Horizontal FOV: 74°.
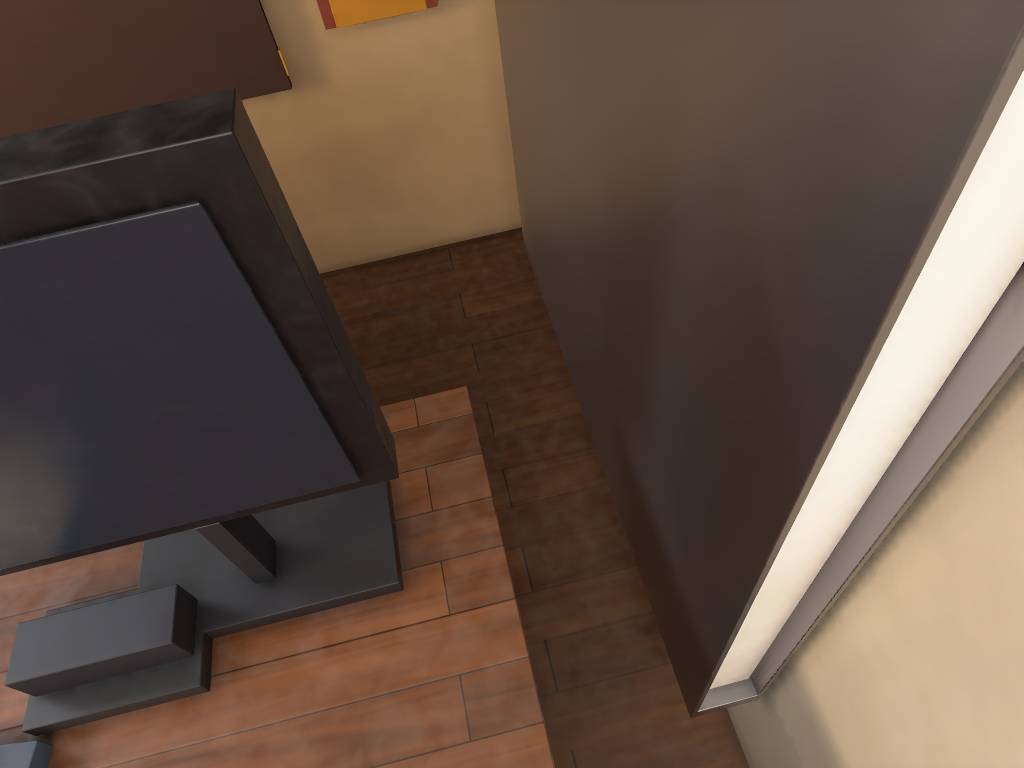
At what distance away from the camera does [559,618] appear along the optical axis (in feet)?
5.410

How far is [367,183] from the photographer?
2.239 meters

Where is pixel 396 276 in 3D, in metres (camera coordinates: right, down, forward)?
(-0.411, -0.383, 2.434)

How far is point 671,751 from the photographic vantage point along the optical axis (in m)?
1.455

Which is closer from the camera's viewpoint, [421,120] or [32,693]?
[32,693]

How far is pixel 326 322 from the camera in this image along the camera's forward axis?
2.003 ft

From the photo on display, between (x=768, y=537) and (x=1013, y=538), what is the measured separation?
18.4 cm

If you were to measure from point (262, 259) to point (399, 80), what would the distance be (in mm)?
1668

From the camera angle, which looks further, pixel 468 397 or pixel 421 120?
pixel 421 120

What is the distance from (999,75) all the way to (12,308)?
0.617m

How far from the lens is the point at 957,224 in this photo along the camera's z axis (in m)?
0.376

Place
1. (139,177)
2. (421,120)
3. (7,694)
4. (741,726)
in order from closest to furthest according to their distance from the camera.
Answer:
1. (139,177)
2. (7,694)
3. (741,726)
4. (421,120)

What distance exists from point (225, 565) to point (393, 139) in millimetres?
1549

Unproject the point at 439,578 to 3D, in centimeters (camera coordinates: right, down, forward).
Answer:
(-10.2, 27.5, 96.5)

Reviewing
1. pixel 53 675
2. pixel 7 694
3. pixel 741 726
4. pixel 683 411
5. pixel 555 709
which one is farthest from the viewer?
pixel 555 709

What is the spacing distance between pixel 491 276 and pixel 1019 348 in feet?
6.606

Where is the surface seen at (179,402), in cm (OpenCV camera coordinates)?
(-30.5, 1.7, 62.6)

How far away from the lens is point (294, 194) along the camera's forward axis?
2213mm

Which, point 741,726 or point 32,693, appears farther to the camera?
point 741,726

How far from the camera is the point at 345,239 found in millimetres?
2392

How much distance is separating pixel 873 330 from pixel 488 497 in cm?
71.6

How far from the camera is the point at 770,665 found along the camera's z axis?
1.080m

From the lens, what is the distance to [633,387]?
1.031 meters
